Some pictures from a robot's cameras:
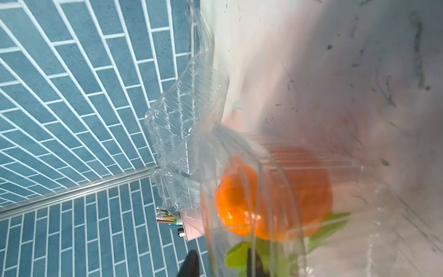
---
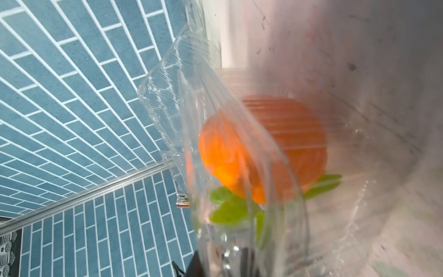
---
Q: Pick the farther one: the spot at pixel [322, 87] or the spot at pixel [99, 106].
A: spot at pixel [99, 106]
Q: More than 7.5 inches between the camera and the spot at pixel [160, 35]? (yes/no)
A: Yes.
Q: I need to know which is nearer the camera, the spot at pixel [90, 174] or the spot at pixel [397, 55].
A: spot at pixel [397, 55]
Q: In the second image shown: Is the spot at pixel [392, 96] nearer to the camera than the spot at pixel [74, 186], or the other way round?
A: spot at pixel [392, 96]
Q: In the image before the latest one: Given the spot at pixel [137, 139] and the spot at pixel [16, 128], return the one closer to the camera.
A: spot at pixel [16, 128]
